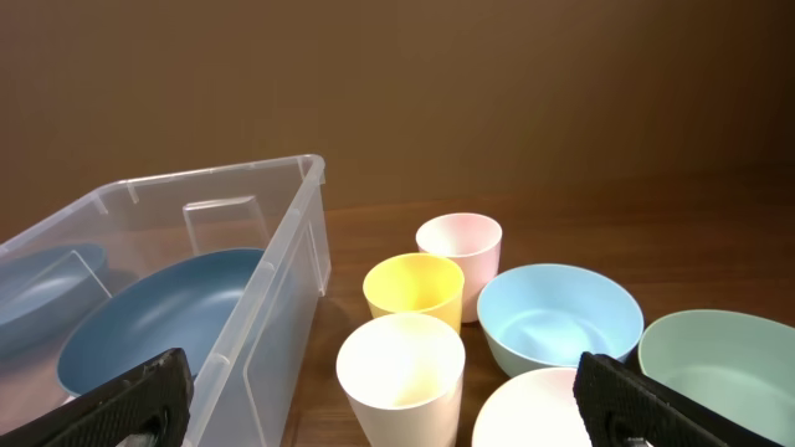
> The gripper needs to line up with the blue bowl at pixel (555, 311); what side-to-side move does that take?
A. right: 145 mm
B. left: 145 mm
A.
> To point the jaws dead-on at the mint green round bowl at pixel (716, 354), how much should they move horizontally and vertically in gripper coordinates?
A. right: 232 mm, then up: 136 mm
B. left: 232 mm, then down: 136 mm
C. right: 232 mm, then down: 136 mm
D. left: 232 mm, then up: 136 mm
C.
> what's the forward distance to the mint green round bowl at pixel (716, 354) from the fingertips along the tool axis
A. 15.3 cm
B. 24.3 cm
A.
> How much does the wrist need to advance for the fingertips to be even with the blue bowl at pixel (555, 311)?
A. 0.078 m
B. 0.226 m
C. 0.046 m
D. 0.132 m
B.
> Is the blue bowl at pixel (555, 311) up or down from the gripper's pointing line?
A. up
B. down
B.
